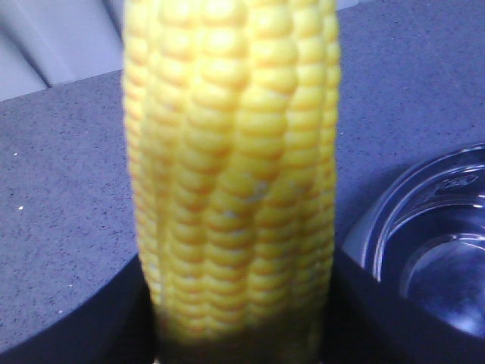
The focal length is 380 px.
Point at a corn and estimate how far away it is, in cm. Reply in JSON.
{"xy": [231, 80], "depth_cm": 6.7}
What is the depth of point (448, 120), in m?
0.45
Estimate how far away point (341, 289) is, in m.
0.09
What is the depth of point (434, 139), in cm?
43.9
